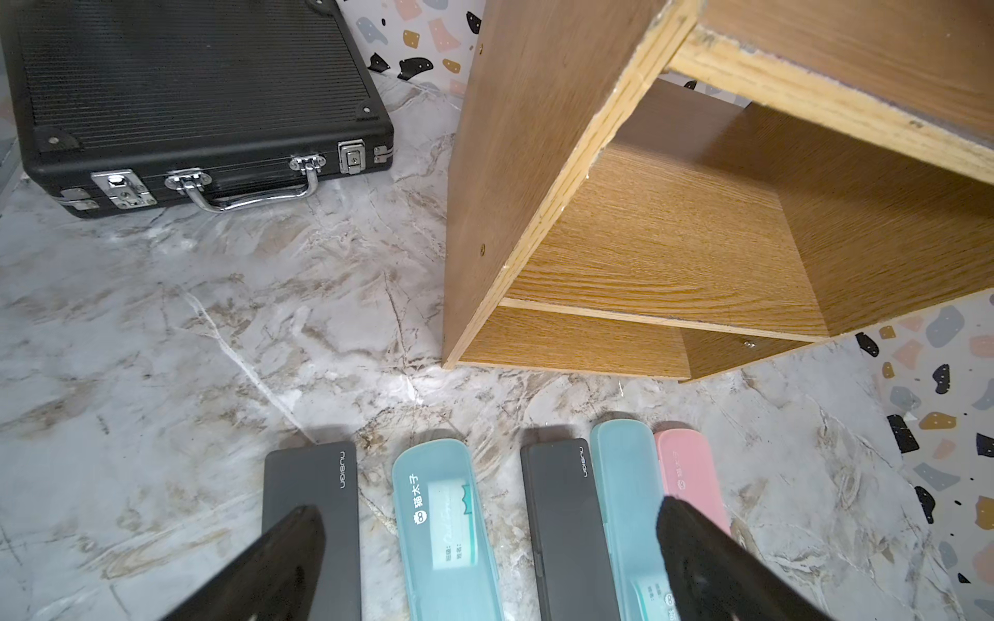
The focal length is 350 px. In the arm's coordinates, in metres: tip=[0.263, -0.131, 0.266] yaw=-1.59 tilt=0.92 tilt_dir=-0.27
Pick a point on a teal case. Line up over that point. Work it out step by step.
Teal case: at (450, 565)
Spot straight below the gripper: (408, 496)
Offset right in the picture ~ 0.040 m
Offset up in the picture ~ -0.050 m
Picture right, in the arm's axes = (cos(yaw), sin(yaw)) = (cos(-1.59), sin(-1.59)) = (-0.019, -1.000)
Picture up, in the arm's axes = (-sin(yaw), cos(yaw)) = (1.000, -0.019)
Move = offset right * picture right + offset up * picture up = 0.040 * (-0.019, -1.000) + (-0.050) * (1.000, -0.019) = (-0.051, -0.039) m
New position = tip + move = (0.263, -0.131) + (-0.051, -0.039) = (0.212, -0.170) m
Length of the move = sqrt((-0.051)**2 + (-0.039)**2) = 0.064 m
Lined up before the move (within 0.02 m)? 0.064 >= 0.02, so no
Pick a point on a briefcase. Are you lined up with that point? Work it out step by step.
Briefcase: at (215, 104)
Spot straight below the gripper: (408, 496)
Offset right in the picture ~ -0.209 m
Offset up in the picture ~ 0.317 m
Picture right, in the arm's axes = (cos(yaw), sin(yaw)) = (cos(-1.59), sin(-1.59)) = (-0.019, -1.000)
Picture up, in the arm's axes = (-sin(yaw), cos(yaw)) = (1.000, -0.019)
Move = offset right * picture right + offset up * picture up = -0.209 * (-0.019, -1.000) + 0.317 * (1.000, -0.019) = (0.321, 0.203) m
New position = tip + move = (0.263, -0.131) + (0.321, 0.203) = (0.584, 0.072) m
Length of the move = sqrt(0.321**2 + 0.203**2) = 0.380 m
Lined up (within 0.02 m)? 0.380 >= 0.02, so no
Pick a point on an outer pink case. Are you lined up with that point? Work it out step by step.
Outer pink case: at (681, 447)
Spot straight below the gripper: (408, 496)
Offset right in the picture ~ 0.301 m
Offset up in the picture ~ 0.043 m
Picture right, in the arm's axes = (cos(yaw), sin(yaw)) = (cos(-1.59), sin(-1.59)) = (-0.019, -1.000)
Picture up, in the arm's axes = (-sin(yaw), cos(yaw)) = (1.000, -0.019)
Move = offset right * picture right + offset up * picture up = 0.301 * (-0.019, -1.000) + 0.043 * (1.000, -0.019) = (0.037, -0.302) m
New position = tip + move = (0.263, -0.131) + (0.037, -0.302) = (0.300, -0.433) m
Length of the move = sqrt(0.037**2 + (-0.302)**2) = 0.304 m
Lined up (within 0.02 m)? 0.304 >= 0.02, so no
